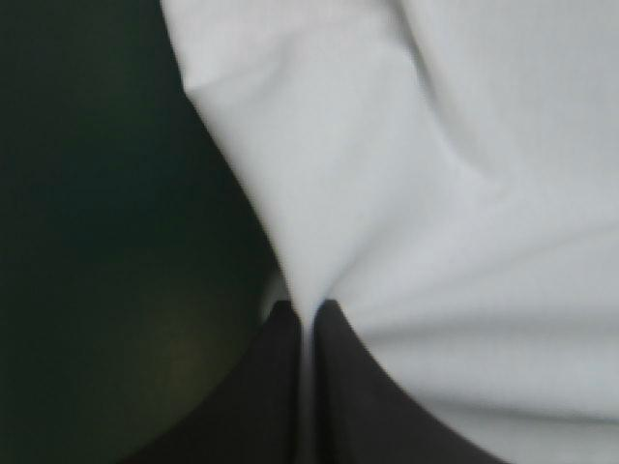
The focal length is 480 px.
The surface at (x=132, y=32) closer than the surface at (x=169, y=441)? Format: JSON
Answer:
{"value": false}
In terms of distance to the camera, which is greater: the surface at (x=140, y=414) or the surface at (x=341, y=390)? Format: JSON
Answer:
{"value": "surface at (x=140, y=414)"}
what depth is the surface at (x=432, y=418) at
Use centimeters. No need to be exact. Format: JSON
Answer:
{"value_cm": 7}
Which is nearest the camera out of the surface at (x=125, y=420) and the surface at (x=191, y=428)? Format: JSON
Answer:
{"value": "surface at (x=191, y=428)"}
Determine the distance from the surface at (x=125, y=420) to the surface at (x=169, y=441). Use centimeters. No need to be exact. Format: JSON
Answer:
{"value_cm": 22}
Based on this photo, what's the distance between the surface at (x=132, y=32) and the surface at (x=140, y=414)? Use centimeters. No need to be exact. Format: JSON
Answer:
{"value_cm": 20}
